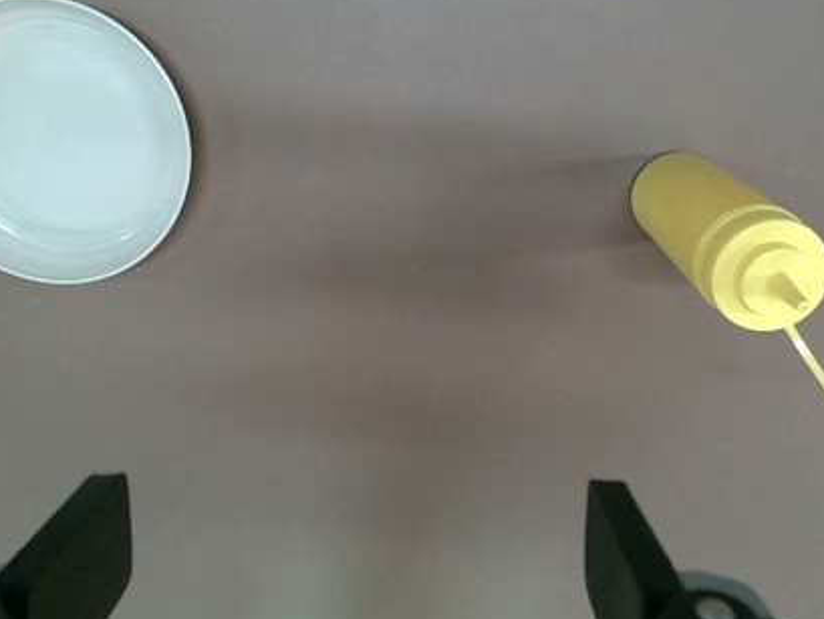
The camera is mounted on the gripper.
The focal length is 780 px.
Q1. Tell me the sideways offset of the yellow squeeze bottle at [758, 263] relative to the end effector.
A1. right 18.3 cm

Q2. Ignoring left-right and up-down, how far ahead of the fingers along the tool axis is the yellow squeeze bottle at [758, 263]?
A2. ~22.3 cm

